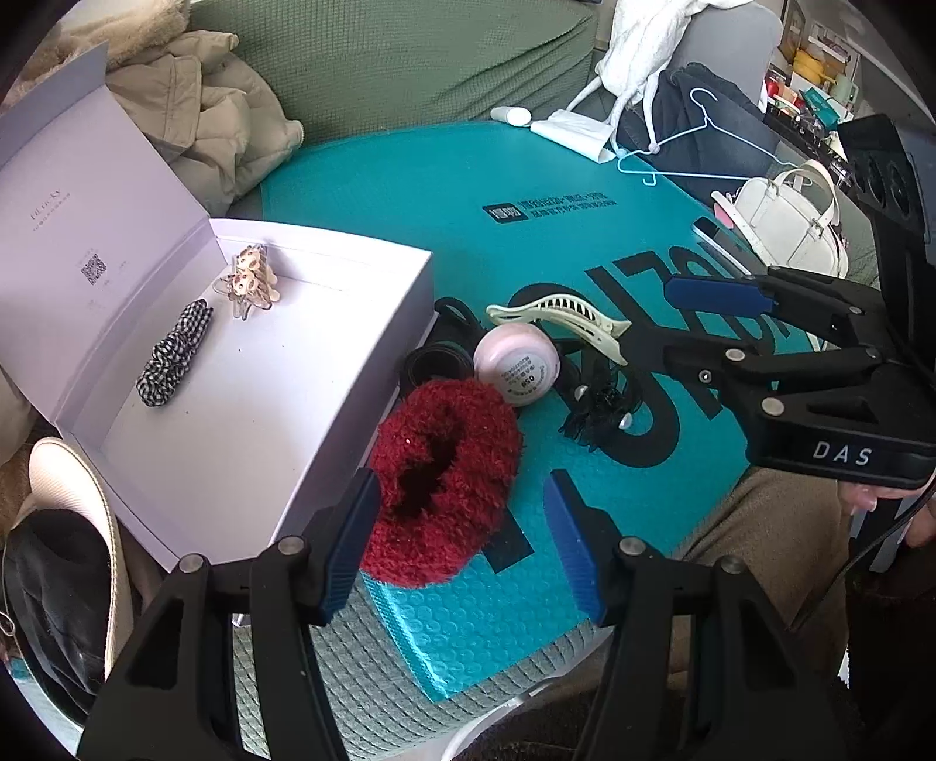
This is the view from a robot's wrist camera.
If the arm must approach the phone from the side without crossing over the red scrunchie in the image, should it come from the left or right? right
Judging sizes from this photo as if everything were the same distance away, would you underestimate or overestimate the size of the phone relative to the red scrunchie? underestimate
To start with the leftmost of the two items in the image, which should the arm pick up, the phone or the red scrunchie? the red scrunchie
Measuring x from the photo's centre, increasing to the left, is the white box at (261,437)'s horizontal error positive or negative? positive
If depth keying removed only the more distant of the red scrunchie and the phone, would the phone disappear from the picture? yes
